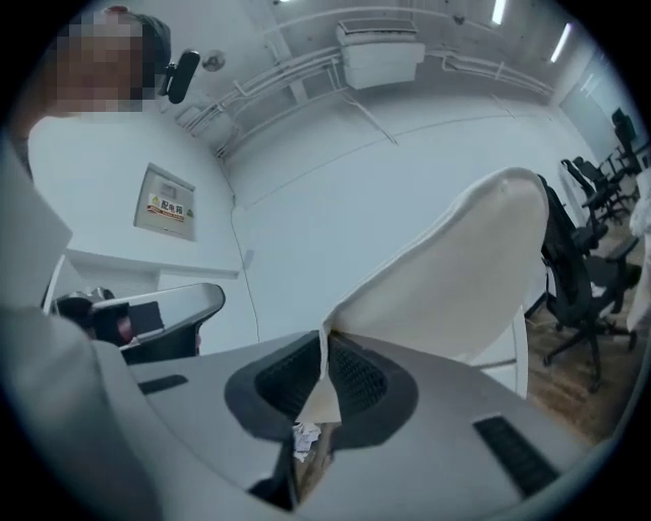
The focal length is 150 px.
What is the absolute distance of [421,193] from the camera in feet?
3.403

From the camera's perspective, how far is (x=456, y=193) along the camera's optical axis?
0.970 m

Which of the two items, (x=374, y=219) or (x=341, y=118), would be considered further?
(x=341, y=118)

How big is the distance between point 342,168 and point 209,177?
1273 mm

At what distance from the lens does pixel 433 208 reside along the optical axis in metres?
1.004

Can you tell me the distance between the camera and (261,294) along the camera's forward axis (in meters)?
1.228

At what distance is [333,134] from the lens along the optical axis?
4.136 feet

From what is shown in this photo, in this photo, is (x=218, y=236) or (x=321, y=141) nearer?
(x=218, y=236)

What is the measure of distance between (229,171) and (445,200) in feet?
7.251

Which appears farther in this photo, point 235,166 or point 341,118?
point 235,166

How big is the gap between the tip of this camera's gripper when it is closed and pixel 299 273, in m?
1.088

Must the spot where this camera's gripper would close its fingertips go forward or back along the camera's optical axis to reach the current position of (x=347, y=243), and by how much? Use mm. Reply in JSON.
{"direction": "forward", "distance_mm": 1013}

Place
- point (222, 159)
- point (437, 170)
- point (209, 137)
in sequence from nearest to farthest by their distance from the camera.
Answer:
point (437, 170) → point (209, 137) → point (222, 159)

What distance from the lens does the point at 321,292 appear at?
111.9 cm

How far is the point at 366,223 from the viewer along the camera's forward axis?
1.106 metres

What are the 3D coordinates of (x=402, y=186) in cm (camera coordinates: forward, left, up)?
(107.7, -60.7, 58.8)

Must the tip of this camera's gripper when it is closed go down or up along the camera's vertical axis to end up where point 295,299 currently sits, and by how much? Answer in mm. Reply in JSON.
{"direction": "down", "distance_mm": 252}

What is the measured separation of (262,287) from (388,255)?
1.027m

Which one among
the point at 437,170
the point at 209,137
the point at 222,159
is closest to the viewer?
the point at 437,170

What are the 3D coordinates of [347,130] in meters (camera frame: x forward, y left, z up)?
(1.236, -0.211, 1.280)

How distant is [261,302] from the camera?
121.8 centimetres

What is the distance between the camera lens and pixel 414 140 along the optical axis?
1.090 meters

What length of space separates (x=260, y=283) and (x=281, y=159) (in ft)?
4.016

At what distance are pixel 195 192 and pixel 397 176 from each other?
1.650 meters

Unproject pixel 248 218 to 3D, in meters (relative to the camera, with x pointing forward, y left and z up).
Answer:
(1.347, 0.739, 0.405)

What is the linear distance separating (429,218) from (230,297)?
5.342 ft

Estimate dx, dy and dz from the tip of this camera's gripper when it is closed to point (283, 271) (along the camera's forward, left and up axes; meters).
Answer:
(1.102, 0.338, -0.033)
